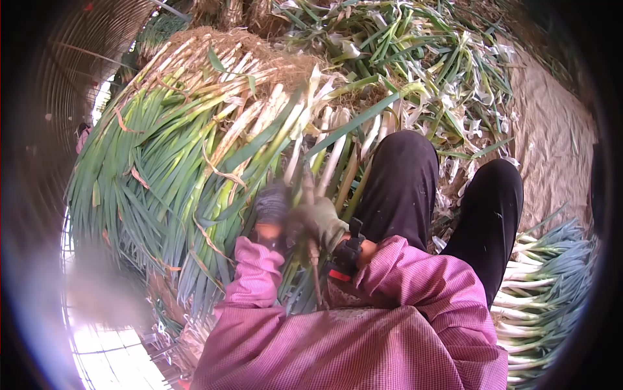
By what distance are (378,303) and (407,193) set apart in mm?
191

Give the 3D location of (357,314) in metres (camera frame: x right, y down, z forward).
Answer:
(0.086, 0.196, 0.262)

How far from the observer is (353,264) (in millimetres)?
303

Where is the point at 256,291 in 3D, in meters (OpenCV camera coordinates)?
(-0.093, 0.199, 0.347)

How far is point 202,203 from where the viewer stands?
53.2 cm

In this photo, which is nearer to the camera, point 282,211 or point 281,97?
point 282,211

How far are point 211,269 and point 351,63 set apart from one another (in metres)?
0.894

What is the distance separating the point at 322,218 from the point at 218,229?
0.959ft

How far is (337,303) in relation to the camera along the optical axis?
0.342 metres

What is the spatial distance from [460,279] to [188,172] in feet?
2.229

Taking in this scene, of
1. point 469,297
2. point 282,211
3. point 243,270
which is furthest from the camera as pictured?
point 282,211

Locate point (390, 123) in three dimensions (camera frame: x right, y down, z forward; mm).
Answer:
(201, -153, 412)

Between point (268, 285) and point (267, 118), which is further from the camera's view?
point (267, 118)

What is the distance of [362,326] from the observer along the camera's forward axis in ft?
0.752

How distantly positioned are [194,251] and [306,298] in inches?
12.99

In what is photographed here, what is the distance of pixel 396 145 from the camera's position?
304 millimetres

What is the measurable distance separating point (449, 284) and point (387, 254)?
11.3cm

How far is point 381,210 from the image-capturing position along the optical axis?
32.2cm

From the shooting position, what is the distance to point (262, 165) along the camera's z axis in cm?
50.0

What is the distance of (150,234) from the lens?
51.3 cm

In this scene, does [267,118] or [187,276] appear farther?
[187,276]

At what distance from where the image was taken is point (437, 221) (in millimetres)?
632

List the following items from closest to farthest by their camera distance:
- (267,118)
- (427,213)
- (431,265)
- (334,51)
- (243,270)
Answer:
1. (431,265)
2. (427,213)
3. (243,270)
4. (267,118)
5. (334,51)
